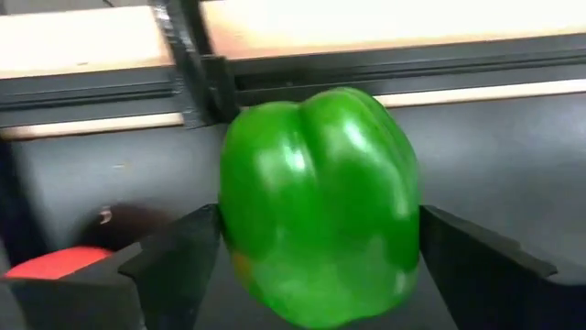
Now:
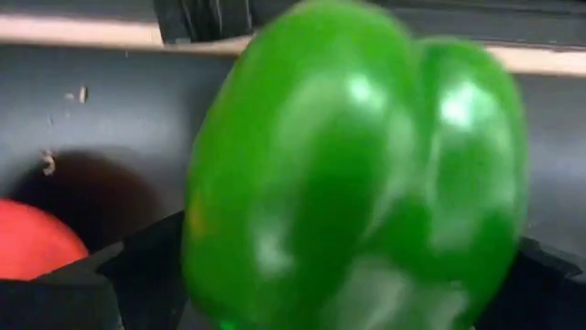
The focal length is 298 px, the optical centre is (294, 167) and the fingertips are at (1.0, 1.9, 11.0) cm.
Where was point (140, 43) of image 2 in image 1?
[166, 125]
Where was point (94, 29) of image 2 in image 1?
[132, 120]
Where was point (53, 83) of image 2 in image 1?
[104, 160]
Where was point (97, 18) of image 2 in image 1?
[134, 113]
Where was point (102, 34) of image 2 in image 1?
[138, 122]
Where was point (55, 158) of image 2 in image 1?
[112, 210]
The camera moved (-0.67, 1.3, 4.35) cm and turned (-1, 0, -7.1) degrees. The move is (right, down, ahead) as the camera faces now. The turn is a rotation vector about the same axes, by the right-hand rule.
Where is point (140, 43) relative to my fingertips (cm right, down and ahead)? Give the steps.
Same point in image 1: (166, 125)
Lens distortion: small
Corrected for the turn = (166, 125) rotated by (1, 0, 7.1) degrees = (172, 104)
Parallax in y = 104 - 43 = 61 px
Pixels from centre = 104 - 167 = -63 px
Depth = (focal length × move down - pixels from centre × move ahead) / parallax = (298 × 1.3 - (-63) × 4.35) / 61 = (387.4 - (-274.05)) / 61 = 661.45 / 61 = 10.8 cm
Right of the camera ≈ -5.7 cm
Down from the camera ≈ -4.6 cm
Offset = (right, down, depth) - fingertips = (-5.7, -4.6, 10.8) - (1.0, 1.9, 11.0) = (-6.7, -6.5, -0.2) cm
Between the fingers? no
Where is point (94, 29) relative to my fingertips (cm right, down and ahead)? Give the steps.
Same point in image 1: (132, 120)
Lens distortion: small
Corrected for the turn = (132, 120) rotated by (1, 0, 7.1) degrees = (139, 95)
Parallax in y = 95 - 29 = 66 px
Pixels from centre = 95 - 167 = -72 px
Depth = (focal length × move down - pixels from centre × move ahead) / parallax = (298 × 1.3 - (-72) × 4.35) / 66 = (387.4 - (-313.2)) / 66 = 700.6 / 66 = 10.6 cm
Right of the camera = (x - centre x) × depth / focal length = (94 - 294) × 10.6 / 298 = -7.1 cm
Down from the camera = (y - centre y) × depth / focal length = (29 - 167) × 10.6 / 298 = -4.9 cm
Offset = (right, down, depth) - fingertips = (-7.1, -4.9, 10.6) - (1.0, 1.9, 11.0) = (-8.1, -6.8, -0.4) cm
Between the fingers? no
